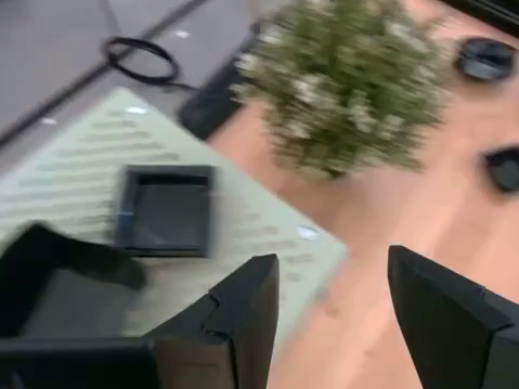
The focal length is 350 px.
- How far am I from the pale green stand located at [68, 161], measured at the fingertips?
A. 40.3cm
B. 23.6cm
- B
- Operator question: is the green potted plant located at [344, 86] on the right of the gripper?
A. Yes
B. No
- A
- Along the approach axis only, how far from the fingertips to the green potted plant located at [344, 86]?
A. 29.3cm
B. 77.5cm
C. 18.0cm
D. 47.6cm
- C
